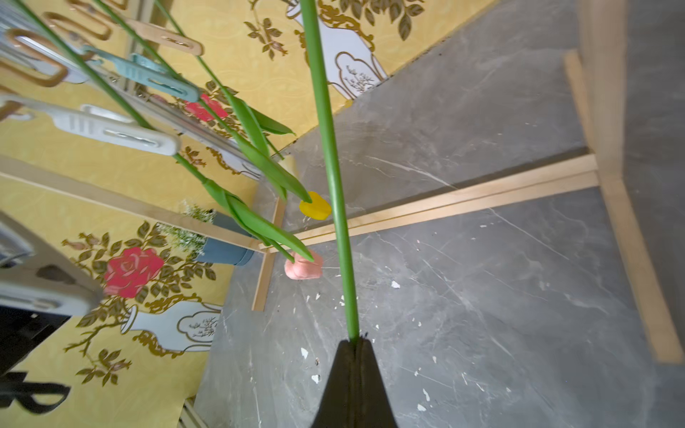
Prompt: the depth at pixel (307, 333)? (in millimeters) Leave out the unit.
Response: 423

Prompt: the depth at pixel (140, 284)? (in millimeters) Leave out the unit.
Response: 646

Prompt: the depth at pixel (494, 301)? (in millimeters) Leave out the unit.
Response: 248

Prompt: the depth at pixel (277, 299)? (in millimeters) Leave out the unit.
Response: 524

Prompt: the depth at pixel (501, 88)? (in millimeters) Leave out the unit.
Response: 327

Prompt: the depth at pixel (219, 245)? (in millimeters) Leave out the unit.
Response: 624

